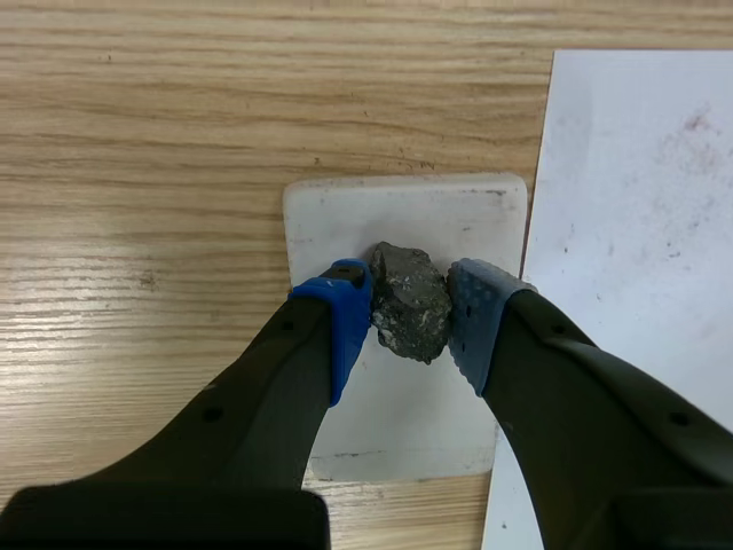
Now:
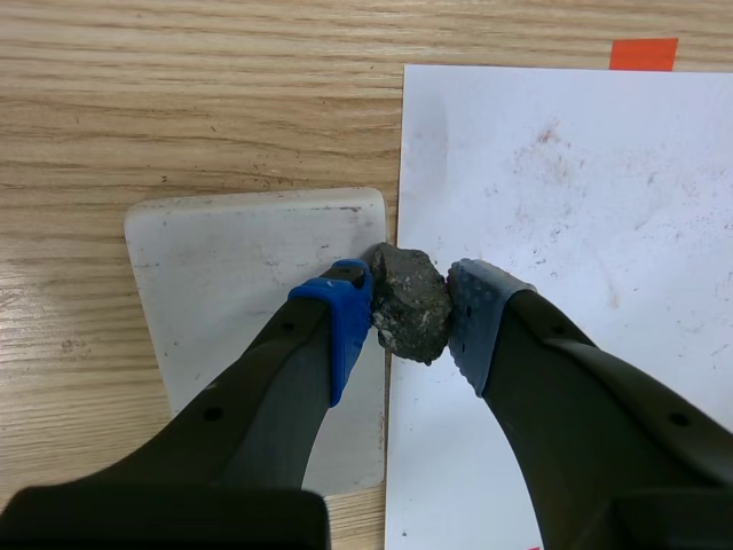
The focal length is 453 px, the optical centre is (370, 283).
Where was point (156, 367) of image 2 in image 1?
hidden
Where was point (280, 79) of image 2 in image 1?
[433, 66]
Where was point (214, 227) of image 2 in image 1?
[365, 206]
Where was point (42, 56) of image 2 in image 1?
[226, 48]
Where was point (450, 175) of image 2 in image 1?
[589, 163]
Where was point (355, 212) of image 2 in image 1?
[500, 196]
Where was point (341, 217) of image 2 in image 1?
[486, 200]
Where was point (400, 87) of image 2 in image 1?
[548, 73]
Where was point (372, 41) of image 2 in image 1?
[525, 27]
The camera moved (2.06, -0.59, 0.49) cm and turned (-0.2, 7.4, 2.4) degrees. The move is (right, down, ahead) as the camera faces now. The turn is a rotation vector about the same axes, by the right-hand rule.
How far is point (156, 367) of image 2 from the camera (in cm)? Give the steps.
In image 1: hidden, so can't triangulate
Estimated depth ≈ 13.2 cm
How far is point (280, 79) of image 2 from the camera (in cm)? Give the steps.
In image 1: (433, 66)
Lens distortion: small
Without the rotation = (433, 66) rotated by (0.2, -7.4, -2.4) degrees = (365, 65)
Shift in x = 365 − 280 = 85 px
Pixels from centre = 365 − 370 = -5 px
Depth = (focal length × move right − pixels from centre × move ahead) / shift = (453 × 2.06 − (-5) × 0.49) / 85 = (933.18 − (-2.45)) / 85 = 935.63 / 85 = 11.0 cm
